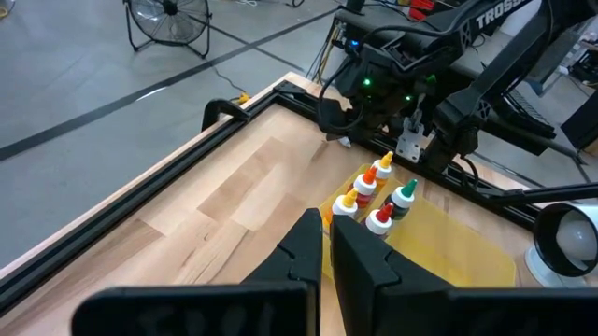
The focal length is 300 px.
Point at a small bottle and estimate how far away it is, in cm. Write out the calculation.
Position in the image: (378, 220)
Endpoints: (372, 211), (391, 224)
Apparent size = √((391 - 372)² + (224 - 211)²) = 23 px
True size ≈ 2.7 cm
Depth = focal length × true size / apparent size = 300 × 2.7 / 23 = 35.2 cm
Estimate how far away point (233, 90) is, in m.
2.30
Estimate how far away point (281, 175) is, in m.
0.51
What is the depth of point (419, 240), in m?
0.49
